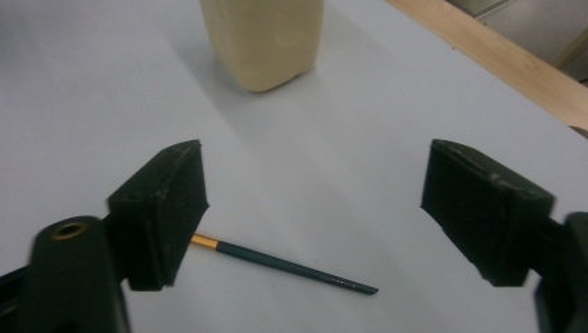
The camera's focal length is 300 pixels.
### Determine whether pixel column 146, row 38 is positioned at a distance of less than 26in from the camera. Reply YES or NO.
YES.

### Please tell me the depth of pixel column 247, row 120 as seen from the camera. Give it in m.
About 0.263m.

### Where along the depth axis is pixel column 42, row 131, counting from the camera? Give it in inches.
About 9.8in.

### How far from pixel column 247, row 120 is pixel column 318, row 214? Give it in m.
About 0.104m.

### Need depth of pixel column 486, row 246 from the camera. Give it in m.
About 0.077m.

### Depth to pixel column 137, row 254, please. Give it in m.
About 0.073m.

